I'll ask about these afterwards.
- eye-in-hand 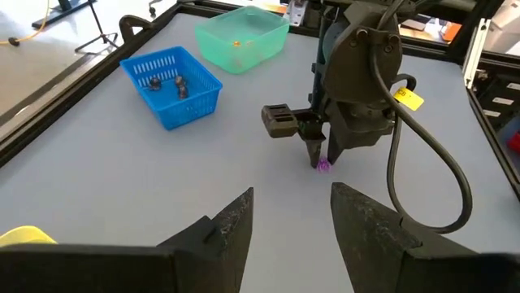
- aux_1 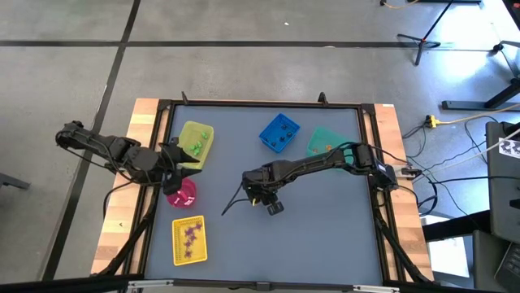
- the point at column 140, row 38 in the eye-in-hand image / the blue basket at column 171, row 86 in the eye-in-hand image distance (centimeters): 18.6
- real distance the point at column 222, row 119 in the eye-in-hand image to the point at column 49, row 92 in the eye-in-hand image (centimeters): 188.6
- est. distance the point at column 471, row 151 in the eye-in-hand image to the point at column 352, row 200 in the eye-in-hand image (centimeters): 48.7
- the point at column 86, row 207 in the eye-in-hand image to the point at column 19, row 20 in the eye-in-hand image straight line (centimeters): 297.0
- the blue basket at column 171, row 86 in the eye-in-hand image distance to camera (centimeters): 49.0
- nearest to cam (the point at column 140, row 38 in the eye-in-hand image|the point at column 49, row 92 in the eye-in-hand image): point at column 140, row 38 in the eye-in-hand image
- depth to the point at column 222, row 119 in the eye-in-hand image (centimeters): 44.4
